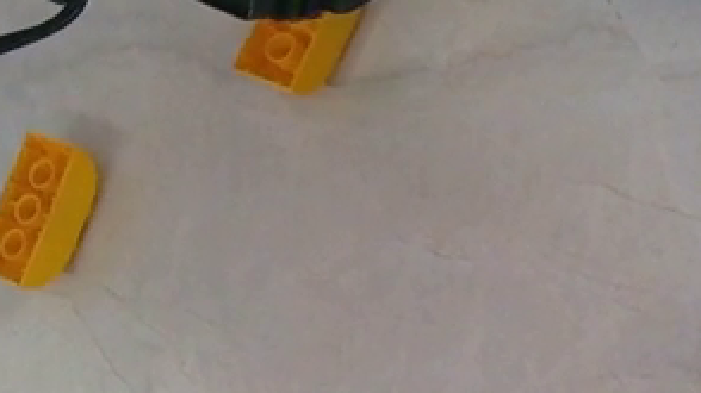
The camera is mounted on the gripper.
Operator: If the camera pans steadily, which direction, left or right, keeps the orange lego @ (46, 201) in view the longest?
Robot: left
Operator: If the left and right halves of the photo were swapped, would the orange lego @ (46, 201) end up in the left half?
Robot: no
